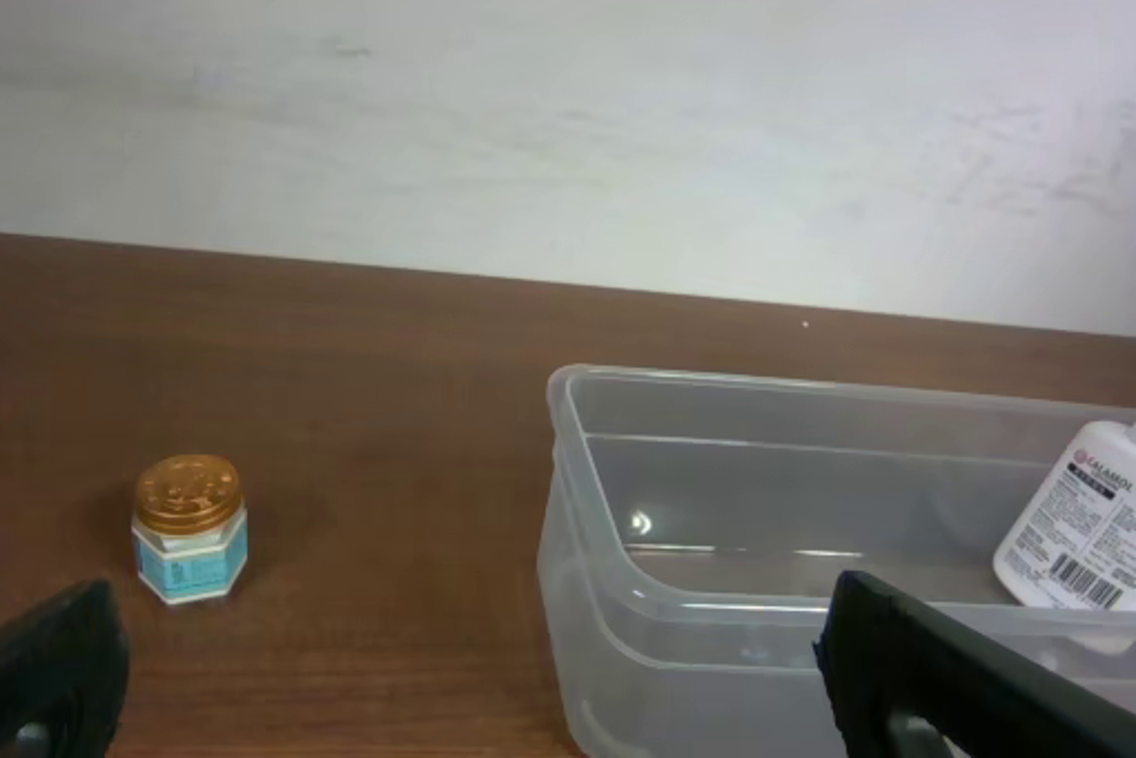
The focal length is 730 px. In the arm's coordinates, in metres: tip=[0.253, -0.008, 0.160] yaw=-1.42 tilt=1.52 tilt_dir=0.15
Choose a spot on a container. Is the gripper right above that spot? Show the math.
Container: at (742, 487)
Spot straight below the gripper: below the picture
Gap right in the picture ≈ 0.146 m
Gap up in the picture ≈ 0.209 m
Picture right, in the arm's axes = (cos(yaw), sin(yaw)) = (cos(-1.42), sin(-1.42)) = (0.150, -0.989)
Picture up, in the arm's axes = (-sin(yaw), cos(yaw)) = (0.989, 0.150)
Move = gap right * picture right + gap up * picture up = 0.146 * (0.150, -0.989) + 0.209 * (0.989, 0.150) = (0.229, -0.113) m
New position = tip + move = (0.253, -0.008) + (0.229, -0.113) = (0.482, -0.121) m
Length of the move = sqrt(0.229^2 + (-0.113)^2) = 0.255 m
Lined up (within 0.02 m)? 0.255 >= 0.02, so no
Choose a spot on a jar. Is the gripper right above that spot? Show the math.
Jar: at (190, 511)
Spot straight below the gripper: below the picture
Gap right in the picture ≈ -0.094 m
Gap up in the picture ≈ 0.145 m
Picture right, in the arm's axes = (cos(yaw), sin(yaw)) = (cos(-1.42), sin(-1.42)) = (0.150, -0.989)
Picture up, in the arm's axes = (-sin(yaw), cos(yaw)) = (0.989, 0.150)
Move = gap right * picture right + gap up * picture up = -0.094 * (0.150, -0.989) + 0.145 * (0.989, 0.150) = (0.129, 0.115) m
New position = tip + move = (0.253, -0.008) + (0.129, 0.115) = (0.382, 0.107) m
Length of the move = sqrt(0.129^2 + 0.115^2) = 0.173 m
Lined up (within 0.02 m)? 0.173 >= 0.02, so no
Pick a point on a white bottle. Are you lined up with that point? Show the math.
White bottle: at (1094, 549)
Spot straight below the gripper: below the picture
Gap right in the picture ≈ 0.306 m
Gap up in the picture ≈ 0.183 m
Picture right, in the arm's axes = (cos(yaw), sin(yaw)) = (cos(-1.42), sin(-1.42)) = (0.150, -0.989)
Picture up, in the arm's axes = (-sin(yaw), cos(yaw)) = (0.989, 0.150)
Move = gap right * picture right + gap up * picture up = 0.306 * (0.150, -0.989) + 0.183 * (0.989, 0.150) = (0.227, -0.275) m
New position = tip + move = (0.253, -0.008) + (0.227, -0.275) = (0.480, -0.283) m
Length of the move = sqrt(0.227^2 + (-0.275)^2) = 0.357 m
Lined up (within 0.02 m)? 0.357 >= 0.02, so no
